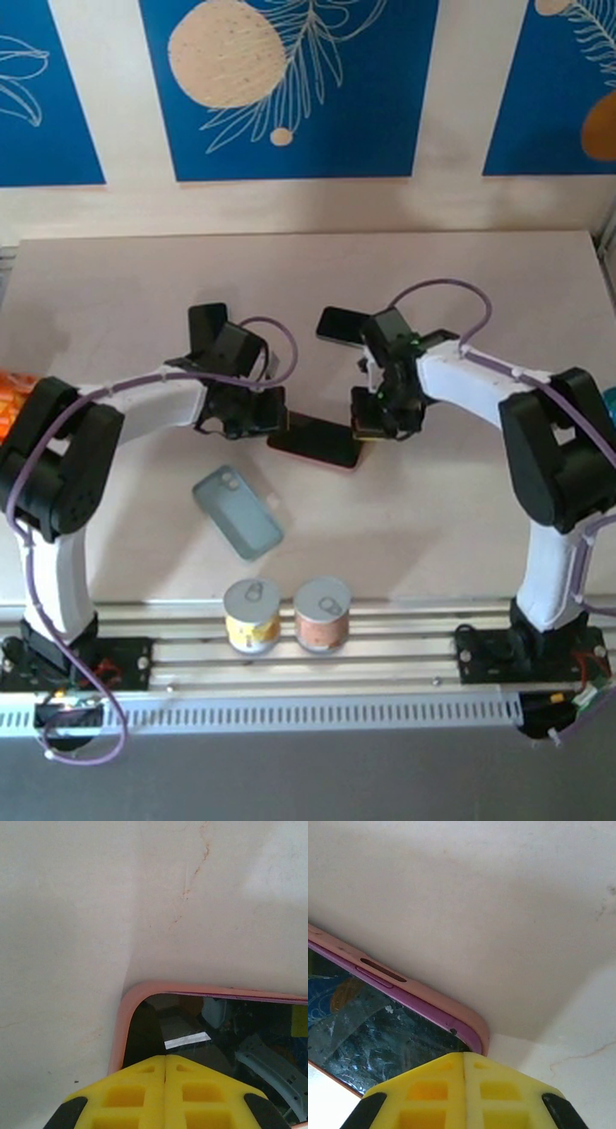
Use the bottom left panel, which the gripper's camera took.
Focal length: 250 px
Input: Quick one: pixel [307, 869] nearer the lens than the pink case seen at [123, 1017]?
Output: no
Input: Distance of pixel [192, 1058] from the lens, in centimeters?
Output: around 10.4 centimeters
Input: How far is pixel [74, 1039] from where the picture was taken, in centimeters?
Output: around 8.9 centimeters
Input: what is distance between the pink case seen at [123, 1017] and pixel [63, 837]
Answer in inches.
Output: around 2.4 inches
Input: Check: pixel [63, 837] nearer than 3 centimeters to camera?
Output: no
